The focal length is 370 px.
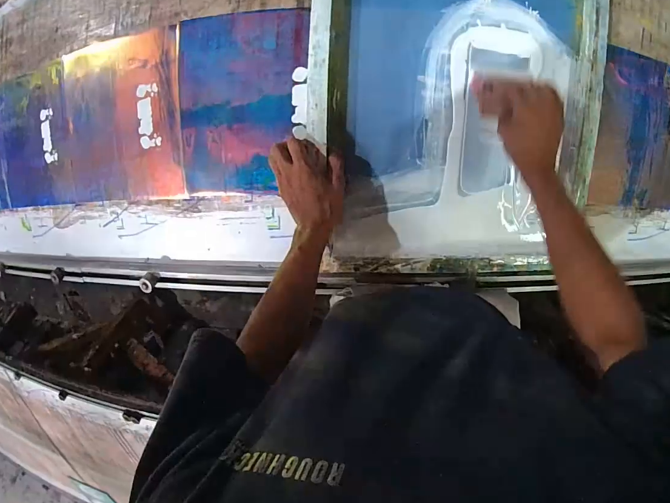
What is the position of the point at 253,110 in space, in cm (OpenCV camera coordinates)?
(-13.7, -22.0, 55.7)

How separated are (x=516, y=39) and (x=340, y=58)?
274 millimetres

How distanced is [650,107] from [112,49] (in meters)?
1.002

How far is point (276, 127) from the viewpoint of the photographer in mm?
566

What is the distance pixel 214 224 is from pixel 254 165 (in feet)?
0.431

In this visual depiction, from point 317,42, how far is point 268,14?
0.110 metres

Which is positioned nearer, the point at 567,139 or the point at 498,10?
the point at 498,10

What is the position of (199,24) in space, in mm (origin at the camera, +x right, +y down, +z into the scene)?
(-239, -353, 495)

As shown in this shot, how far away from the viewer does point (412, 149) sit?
554 mm

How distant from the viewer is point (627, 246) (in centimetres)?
58.2

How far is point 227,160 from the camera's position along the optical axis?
593 mm

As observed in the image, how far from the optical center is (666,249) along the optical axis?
0.575m

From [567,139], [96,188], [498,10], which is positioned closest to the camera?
[498,10]

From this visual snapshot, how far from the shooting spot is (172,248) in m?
0.673

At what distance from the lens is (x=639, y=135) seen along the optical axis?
501mm

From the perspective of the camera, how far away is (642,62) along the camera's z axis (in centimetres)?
43.3

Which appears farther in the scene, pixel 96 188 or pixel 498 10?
pixel 96 188

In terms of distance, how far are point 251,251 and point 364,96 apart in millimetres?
329

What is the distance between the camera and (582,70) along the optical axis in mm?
446

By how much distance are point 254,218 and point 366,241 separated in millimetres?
195

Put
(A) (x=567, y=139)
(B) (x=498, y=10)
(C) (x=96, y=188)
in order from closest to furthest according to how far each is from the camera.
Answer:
(B) (x=498, y=10)
(A) (x=567, y=139)
(C) (x=96, y=188)

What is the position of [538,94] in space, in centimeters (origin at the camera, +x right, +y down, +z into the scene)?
(25.7, -20.5, 40.1)
